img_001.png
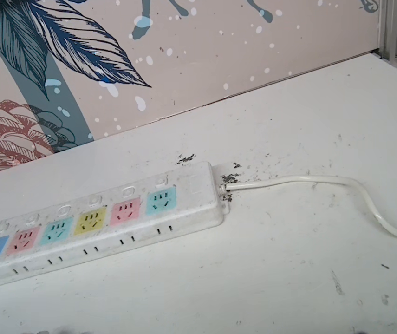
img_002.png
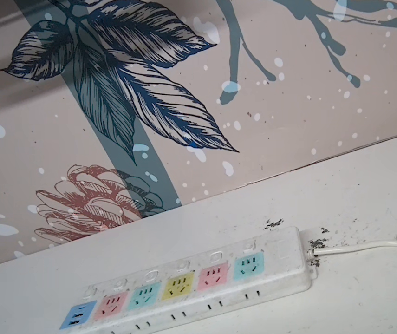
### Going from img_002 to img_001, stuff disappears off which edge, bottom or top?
Top

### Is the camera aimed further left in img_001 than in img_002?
No

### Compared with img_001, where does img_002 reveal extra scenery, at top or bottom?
Top

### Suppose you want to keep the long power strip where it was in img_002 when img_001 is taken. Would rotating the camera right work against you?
Yes

